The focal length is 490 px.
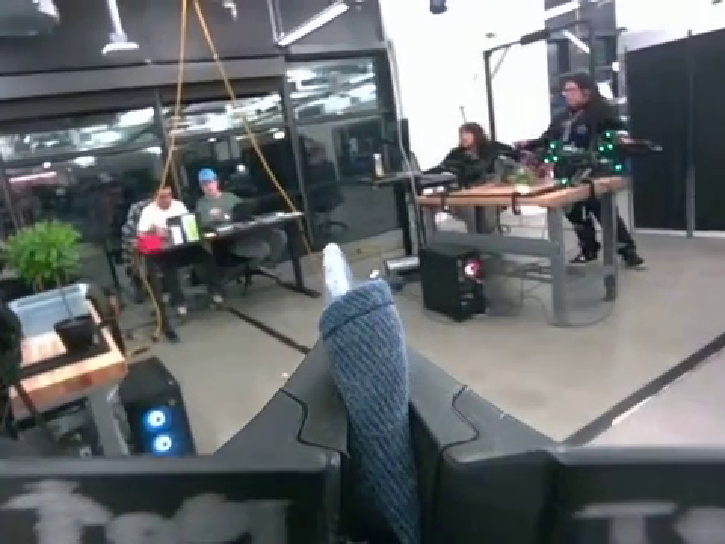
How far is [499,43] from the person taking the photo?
171.47 inches

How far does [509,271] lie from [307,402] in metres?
3.734

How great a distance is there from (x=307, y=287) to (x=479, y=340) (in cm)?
204.9

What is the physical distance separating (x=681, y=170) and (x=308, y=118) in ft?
11.117

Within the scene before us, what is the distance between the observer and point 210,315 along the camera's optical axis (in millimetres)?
4360

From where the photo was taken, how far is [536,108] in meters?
4.398

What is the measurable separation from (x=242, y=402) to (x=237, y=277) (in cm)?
208.2

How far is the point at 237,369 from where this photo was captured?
3210mm

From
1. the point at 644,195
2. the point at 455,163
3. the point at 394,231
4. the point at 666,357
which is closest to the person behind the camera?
the point at 666,357

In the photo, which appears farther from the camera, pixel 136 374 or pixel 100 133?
pixel 100 133

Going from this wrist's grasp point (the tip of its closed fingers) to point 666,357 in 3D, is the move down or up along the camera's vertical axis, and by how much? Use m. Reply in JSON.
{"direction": "down", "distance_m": 0.421}

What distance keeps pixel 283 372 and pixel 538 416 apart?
60.24 inches

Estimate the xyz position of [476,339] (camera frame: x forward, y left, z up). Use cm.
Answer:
(322.3, -72.0, -42.8)

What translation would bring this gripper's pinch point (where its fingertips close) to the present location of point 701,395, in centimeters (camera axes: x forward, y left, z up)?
(218.0, -148.6, -52.5)

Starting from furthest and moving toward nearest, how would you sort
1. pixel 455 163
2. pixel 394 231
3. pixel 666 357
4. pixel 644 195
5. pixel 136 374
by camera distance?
1. pixel 394 231
2. pixel 644 195
3. pixel 455 163
4. pixel 666 357
5. pixel 136 374

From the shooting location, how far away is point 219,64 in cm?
447.0

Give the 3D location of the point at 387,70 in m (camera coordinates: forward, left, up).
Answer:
(5.257, -0.256, 2.152)

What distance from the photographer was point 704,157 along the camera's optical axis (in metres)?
4.260

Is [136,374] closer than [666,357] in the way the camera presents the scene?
Yes

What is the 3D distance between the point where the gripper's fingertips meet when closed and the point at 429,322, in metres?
3.526

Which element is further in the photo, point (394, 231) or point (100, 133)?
point (394, 231)

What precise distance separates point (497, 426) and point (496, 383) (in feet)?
8.929

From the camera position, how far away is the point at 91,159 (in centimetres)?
405.2

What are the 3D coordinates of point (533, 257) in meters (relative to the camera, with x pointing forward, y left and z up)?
(3.502, -1.172, 0.100)

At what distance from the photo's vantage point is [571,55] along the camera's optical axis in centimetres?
422.3

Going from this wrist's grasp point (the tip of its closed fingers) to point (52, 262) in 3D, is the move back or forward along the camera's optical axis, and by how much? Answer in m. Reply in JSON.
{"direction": "forward", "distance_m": 1.264}

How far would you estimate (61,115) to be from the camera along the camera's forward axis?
388.6 cm
